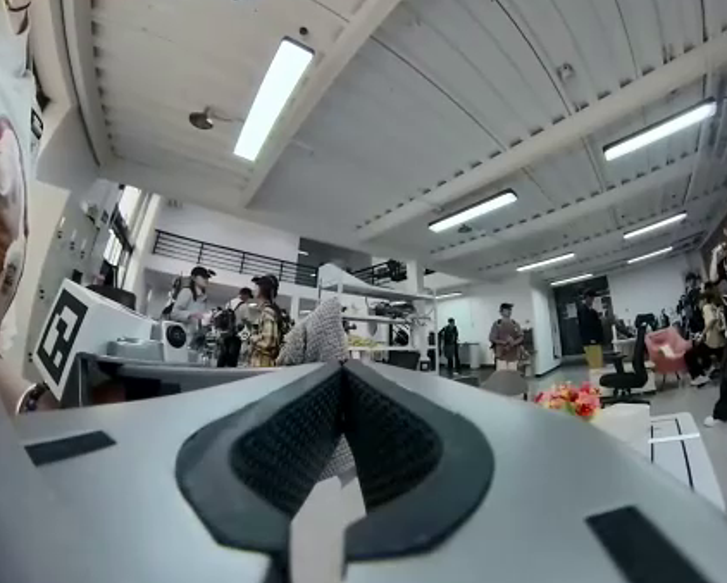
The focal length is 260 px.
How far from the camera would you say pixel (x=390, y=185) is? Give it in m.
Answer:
3.053
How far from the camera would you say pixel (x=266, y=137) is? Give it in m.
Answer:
1.694
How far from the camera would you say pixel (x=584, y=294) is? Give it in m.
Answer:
5.162
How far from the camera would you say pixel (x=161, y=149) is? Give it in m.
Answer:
2.184
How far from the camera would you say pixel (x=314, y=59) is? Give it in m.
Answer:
1.367
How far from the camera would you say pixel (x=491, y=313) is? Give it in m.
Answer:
5.443
